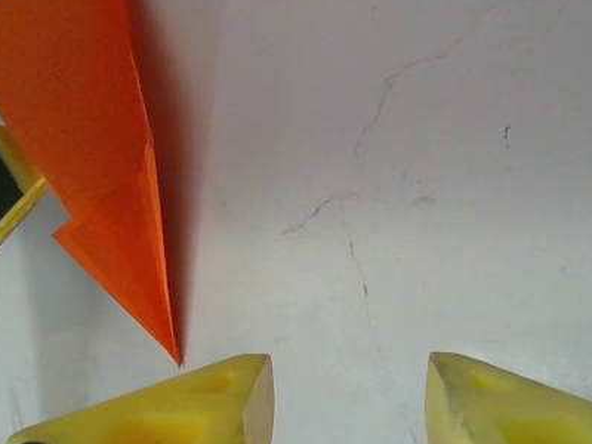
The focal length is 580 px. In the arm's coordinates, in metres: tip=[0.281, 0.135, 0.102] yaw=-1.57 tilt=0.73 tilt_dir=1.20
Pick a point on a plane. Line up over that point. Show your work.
Plane: at (79, 101)
Where the gripper would land: (558, 241)
Error right in the image ≈ -0.209 m
Error up in the image ≈ 0.028 m
Image right, in the arm's axes = (cos(yaw), sin(yaw)) = (cos(-1.57), sin(-1.57)) = (0.001, -1.000)
Image up, in the arm's axes = (-sin(yaw), cos(yaw)) = (1.000, 0.001)
Move = error right × image right + error up × image up = -0.209 × (0.001, -1.000) + 0.028 × (1.000, 0.001) = (0.028, 0.209) m
New position = tip + move = (0.281, 0.135) + (0.028, 0.209) = (0.309, 0.344) m
Distance to move = √(0.028² + 0.209²) = 0.211 m
Lined up before the move (within 0.02 m)? 0.211 ≥ 0.02, so no
